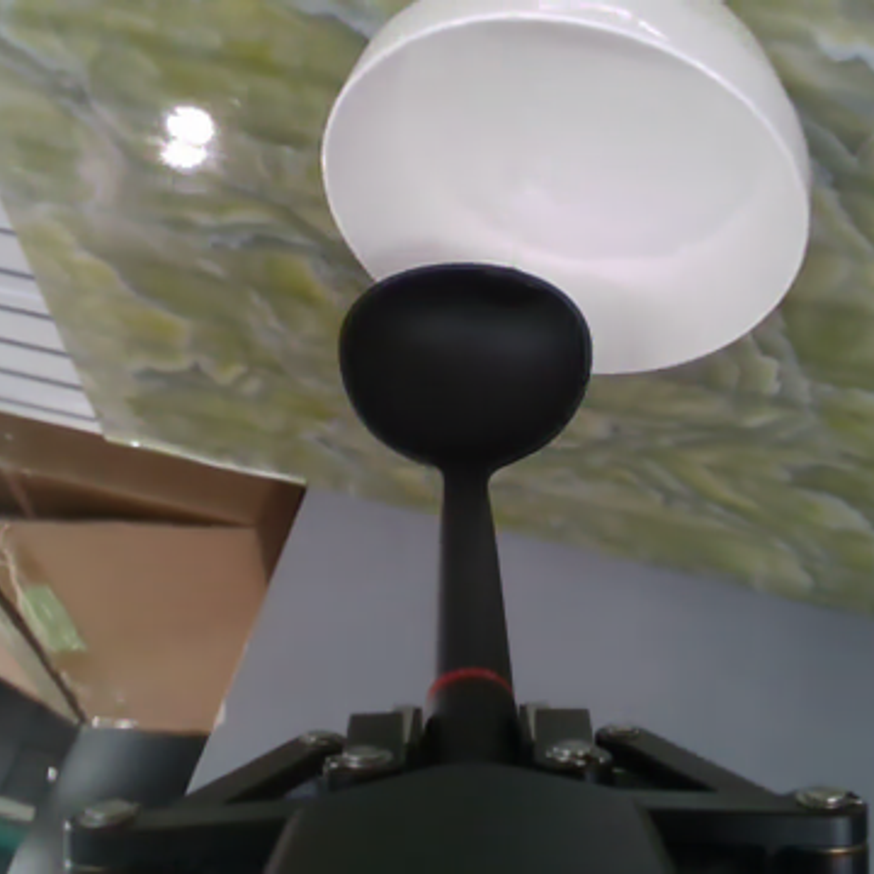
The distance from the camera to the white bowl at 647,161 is 46 cm.
